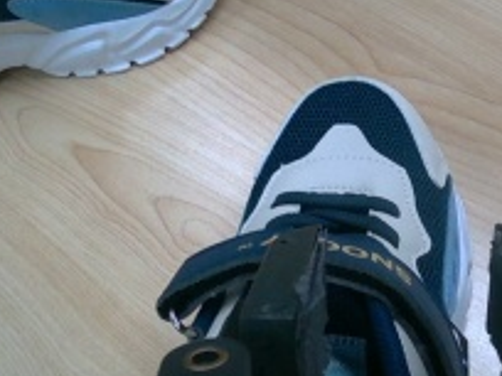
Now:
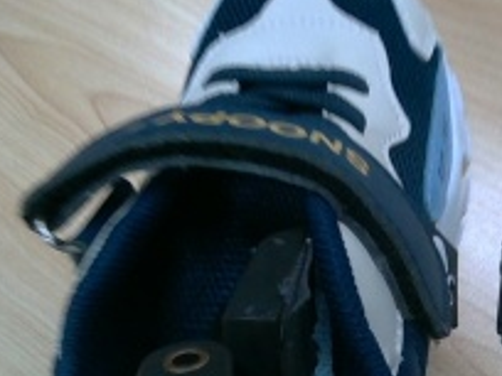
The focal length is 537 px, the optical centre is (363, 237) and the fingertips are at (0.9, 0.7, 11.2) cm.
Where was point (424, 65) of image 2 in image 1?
[439, 192]
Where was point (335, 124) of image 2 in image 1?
[379, 242]
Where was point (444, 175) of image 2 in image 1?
[455, 280]
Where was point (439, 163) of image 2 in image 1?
[452, 270]
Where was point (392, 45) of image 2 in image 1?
[415, 178]
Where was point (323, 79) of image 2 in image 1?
[366, 206]
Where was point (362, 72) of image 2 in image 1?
[394, 199]
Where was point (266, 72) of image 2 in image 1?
[319, 196]
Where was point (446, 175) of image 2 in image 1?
[457, 280]
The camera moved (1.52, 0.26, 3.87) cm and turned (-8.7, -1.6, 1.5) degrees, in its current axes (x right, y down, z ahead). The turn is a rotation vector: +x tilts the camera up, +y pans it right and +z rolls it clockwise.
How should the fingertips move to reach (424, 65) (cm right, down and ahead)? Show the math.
Same point in image 1: (439, 192)
Lens distortion: small
Without the rotation = (439, 192) rotated by (8.7, 1.6, -1.5) degrees = (454, 106)
Disparity in y = 106 - 65 = 41 px
Pixels from centre = 106 - 237 = -131 px
Depth = (focal length × move down - pixels from centre × move ahead) / disparity = (537 × 0.26 - (-131) × 3.87) / 41 = (139.62 - (-506.97)) / 41 = 646.59 / 41 = 15.8 cm
Right of the camera = (x - centre x) × depth / focal length = (424 - 363) × 15.8 / 537 = 1.8 cm
Down from the camera = (y - centre y) × depth / focal length = (65 - 237) × 15.8 / 537 = -5.1 cm
Offset = (right, down, depth) - fingertips = (1.8, -5.1, 15.8) - (0.9, 0.7, 11.2) = (0.9, -5.8, 4.6) cm
Would the fingertips close on that exact spot? no
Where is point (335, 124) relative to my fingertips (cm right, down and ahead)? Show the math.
Same point in image 1: (379, 242)
Lens distortion: small
Without the rotation = (379, 242) rotated by (8.7, 1.6, -1.5) degrees = (393, 159)
Disparity in x = 393 - 335 = 58 px
Pixels from centre = 393 - 363 = 30 px
Depth = (focal length × move right - pixels from centre × move ahead) / disparity = (537 × 1.52 - 30 × 3.87) / 58 = (816.24 - 116.1) / 58 = 700.14 / 58 = 12.1 cm
Right of the camera = (x - centre x) × depth / focal length = (335 - 363) × 12.1 / 537 = -0.6 cm
Down from the camera = (y - centre y) × depth / focal length = (124 - 237) × 12.1 / 537 = -2.5 cm
Offset = (right, down, depth) - fingertips = (-0.6, -2.5, 12.1) - (0.9, 0.7, 11.2) = (-1.5, -3.2, 0.9) cm
Would the fingertips close on that exact spot? no
